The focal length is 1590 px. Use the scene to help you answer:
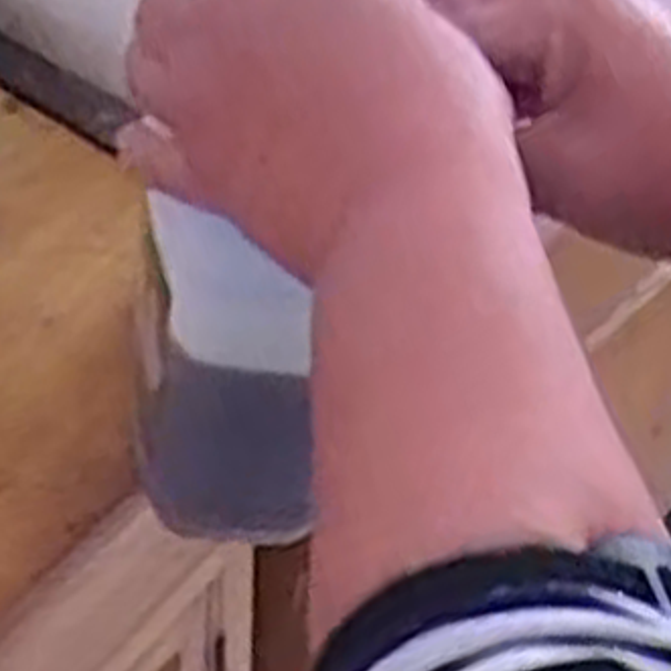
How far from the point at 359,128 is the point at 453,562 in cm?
11.9

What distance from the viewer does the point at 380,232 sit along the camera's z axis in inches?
13.20

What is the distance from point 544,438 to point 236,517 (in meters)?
0.300

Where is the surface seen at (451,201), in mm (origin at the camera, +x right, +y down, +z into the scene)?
(25, -29, 339)

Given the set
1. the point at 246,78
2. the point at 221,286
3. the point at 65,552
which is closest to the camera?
the point at 246,78

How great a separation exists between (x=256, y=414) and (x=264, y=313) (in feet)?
0.190

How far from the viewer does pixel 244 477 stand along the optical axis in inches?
21.87

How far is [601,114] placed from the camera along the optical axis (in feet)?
1.339

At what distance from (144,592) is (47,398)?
0.456ft

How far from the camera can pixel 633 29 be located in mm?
409

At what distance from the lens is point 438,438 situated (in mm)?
293

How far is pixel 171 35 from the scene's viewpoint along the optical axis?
1.362ft

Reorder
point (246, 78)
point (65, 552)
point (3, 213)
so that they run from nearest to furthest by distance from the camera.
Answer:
point (246, 78)
point (65, 552)
point (3, 213)

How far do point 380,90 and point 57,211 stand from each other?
0.383 metres

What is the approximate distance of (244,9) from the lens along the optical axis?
39.4 cm

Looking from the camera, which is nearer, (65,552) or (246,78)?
(246,78)

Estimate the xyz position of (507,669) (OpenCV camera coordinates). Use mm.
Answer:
(26, 50, 246)

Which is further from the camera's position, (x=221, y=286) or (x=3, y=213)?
(x=3, y=213)

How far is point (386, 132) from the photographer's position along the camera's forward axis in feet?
1.157

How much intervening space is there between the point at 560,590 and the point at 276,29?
17.9 cm

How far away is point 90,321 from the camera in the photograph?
0.677 meters

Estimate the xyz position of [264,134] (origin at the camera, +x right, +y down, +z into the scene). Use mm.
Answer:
(-17, -48, 378)
